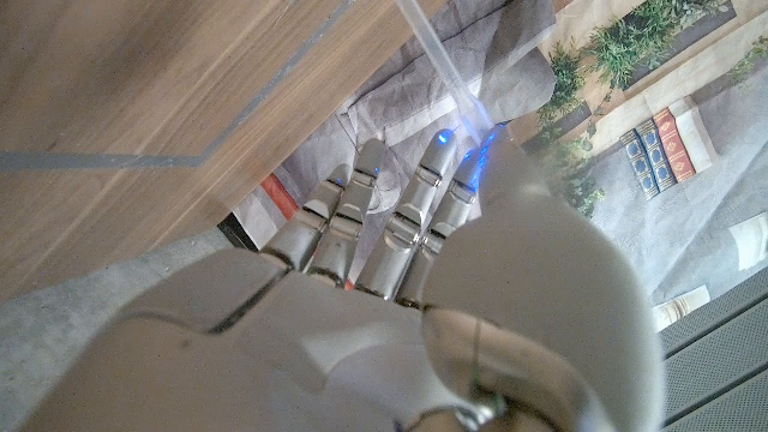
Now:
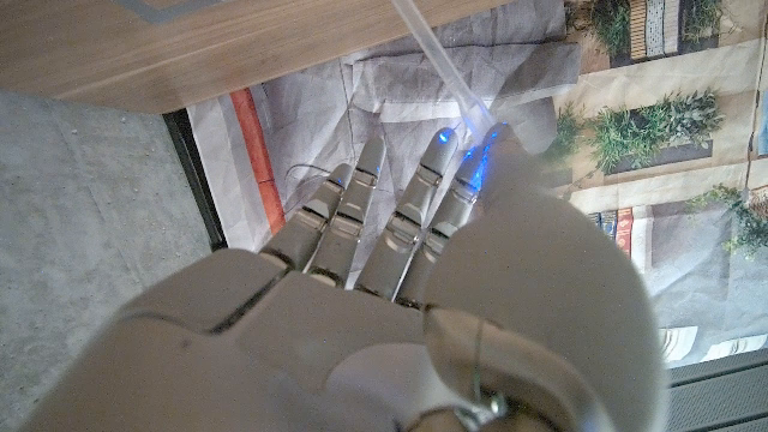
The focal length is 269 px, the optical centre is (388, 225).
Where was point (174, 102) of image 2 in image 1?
[223, 212]
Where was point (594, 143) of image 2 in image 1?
[598, 66]
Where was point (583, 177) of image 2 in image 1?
[601, 102]
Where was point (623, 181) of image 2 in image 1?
[646, 87]
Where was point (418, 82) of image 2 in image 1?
[407, 97]
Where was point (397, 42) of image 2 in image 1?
[377, 74]
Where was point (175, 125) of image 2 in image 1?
[229, 229]
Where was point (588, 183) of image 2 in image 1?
[608, 106]
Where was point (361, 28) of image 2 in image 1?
[344, 80]
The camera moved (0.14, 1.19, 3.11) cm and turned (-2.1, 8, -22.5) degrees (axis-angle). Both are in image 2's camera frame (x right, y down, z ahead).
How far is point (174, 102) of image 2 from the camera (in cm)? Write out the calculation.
Same point in image 1: (223, 212)
Lens distortion: small, but non-square pixels can throw off triangulation
Depth ≈ 49.1 cm
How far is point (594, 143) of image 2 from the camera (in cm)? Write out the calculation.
Same point in image 1: (598, 66)
Lens distortion: small, but non-square pixels can throw off triangulation
Depth ≈ 53.3 cm
